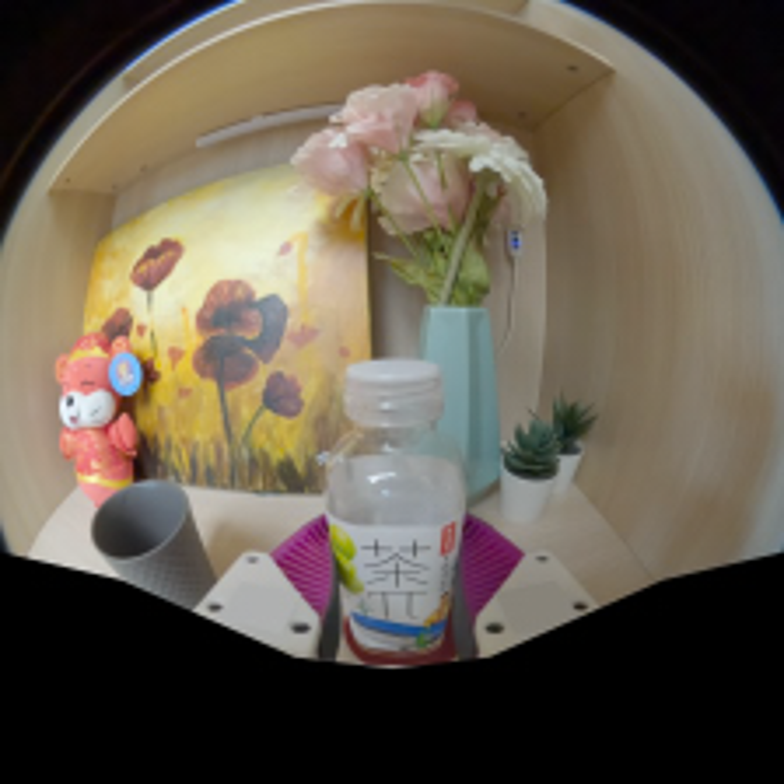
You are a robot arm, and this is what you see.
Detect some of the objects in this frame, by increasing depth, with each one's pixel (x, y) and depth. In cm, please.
- white flower: [481, 148]; 14.3 cm
- pink flower: [330, 162]; 19.2 cm
- pink flower: [446, 190]; 20.2 cm
- light blue vase: [453, 337]; 23.9 cm
- small potted succulent: [530, 463]; 26.5 cm
- small potted succulent: [572, 421]; 28.3 cm
- yellow flower painting: [243, 302]; 29.5 cm

